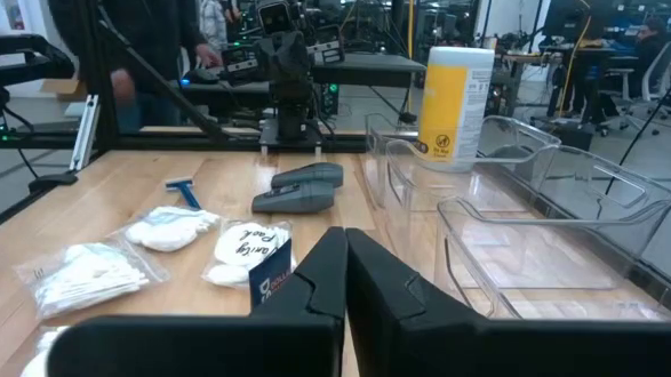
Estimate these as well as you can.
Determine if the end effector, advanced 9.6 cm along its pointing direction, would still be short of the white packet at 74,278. yes
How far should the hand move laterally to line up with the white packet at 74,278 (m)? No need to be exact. 0.22 m to the left
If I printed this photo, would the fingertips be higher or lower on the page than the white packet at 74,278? higher
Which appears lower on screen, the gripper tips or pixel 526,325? pixel 526,325
